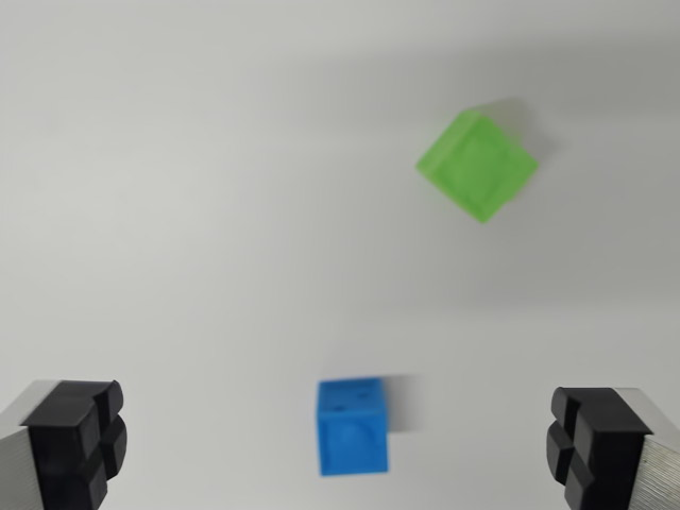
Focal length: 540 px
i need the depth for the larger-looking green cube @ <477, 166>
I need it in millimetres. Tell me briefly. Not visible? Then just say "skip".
The distance between the lens and the larger-looking green cube @ <477, 166> is 362 millimetres.
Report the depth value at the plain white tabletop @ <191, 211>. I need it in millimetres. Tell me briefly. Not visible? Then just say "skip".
The camera is separated from the plain white tabletop @ <191, 211> by 414 millimetres.
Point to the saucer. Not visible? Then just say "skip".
skip
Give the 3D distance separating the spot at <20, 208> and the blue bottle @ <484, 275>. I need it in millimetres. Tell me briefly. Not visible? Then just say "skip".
skip
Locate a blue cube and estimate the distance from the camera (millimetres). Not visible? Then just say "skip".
<352, 426>, 408 millimetres
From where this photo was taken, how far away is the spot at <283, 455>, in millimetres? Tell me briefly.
The depth of the spot at <283, 455> is 473 millimetres.
